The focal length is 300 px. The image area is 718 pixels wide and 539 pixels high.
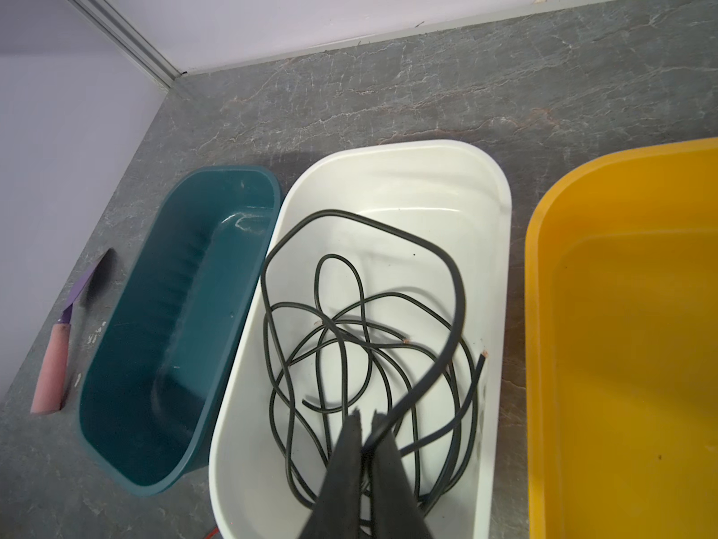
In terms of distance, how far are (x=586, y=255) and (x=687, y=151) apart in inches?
2.79

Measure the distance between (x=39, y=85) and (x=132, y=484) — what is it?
1.930 ft

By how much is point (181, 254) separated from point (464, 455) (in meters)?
0.321

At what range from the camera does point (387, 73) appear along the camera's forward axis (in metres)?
0.330

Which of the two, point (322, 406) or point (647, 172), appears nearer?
point (647, 172)

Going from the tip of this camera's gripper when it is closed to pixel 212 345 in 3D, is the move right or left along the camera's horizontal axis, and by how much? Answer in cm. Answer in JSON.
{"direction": "left", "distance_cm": 14.8}

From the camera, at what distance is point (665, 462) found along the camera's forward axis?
152mm

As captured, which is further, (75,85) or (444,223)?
(75,85)

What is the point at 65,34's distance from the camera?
481 millimetres

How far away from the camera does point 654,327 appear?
169mm

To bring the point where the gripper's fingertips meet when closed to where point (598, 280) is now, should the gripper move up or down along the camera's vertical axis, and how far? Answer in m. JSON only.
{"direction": "up", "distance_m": 0.041}

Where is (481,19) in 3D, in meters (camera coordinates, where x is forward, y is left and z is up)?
(0.300, -0.127, 0.242)

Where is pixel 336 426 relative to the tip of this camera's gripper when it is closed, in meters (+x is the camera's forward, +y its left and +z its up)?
(0.133, 0.017, -0.062)

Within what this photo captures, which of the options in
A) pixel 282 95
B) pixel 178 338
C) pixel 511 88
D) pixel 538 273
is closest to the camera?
pixel 538 273

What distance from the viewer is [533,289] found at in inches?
5.67

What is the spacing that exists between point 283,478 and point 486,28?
41.0cm

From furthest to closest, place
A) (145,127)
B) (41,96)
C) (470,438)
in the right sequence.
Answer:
(145,127) > (41,96) > (470,438)

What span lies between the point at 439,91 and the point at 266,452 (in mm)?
326

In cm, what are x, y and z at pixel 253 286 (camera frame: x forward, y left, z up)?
(22.3, 7.7, -1.1)

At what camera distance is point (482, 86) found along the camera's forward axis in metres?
0.272

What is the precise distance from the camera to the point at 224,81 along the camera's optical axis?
1.587ft

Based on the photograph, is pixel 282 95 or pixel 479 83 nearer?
pixel 479 83

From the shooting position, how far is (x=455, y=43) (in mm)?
302

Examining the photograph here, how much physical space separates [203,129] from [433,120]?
366 mm

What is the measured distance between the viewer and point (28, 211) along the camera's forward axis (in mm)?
480

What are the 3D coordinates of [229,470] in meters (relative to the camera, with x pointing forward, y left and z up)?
(0.194, 0.081, -0.118)

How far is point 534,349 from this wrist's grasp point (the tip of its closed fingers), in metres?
0.090
